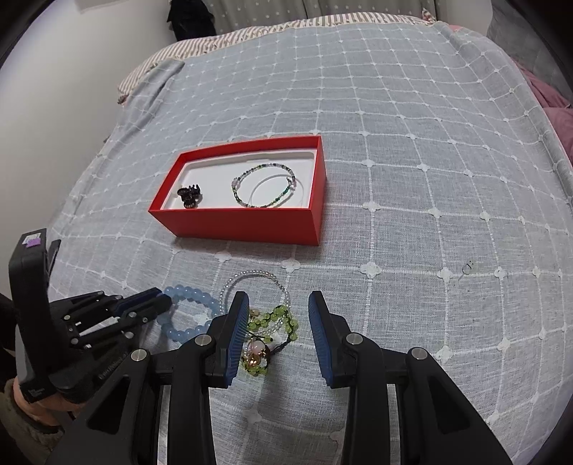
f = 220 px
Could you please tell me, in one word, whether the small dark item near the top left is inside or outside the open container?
Inside
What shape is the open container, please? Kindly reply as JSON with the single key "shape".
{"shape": "rectangular"}
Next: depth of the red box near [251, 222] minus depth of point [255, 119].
around -173 millimetres
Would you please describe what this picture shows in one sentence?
Black gripper fingers reach towards several beaded pieces of jewellery on a grey patterned cloth, with a red box holding a few more small items behind them.
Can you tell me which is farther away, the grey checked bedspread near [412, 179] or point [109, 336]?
the grey checked bedspread near [412, 179]
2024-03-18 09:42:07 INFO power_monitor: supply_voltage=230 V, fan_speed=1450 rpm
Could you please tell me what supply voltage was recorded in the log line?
The recorded supply voltage was 230 V.
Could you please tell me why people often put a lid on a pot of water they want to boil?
A lid keeps the heat in, so the water boils sooner.
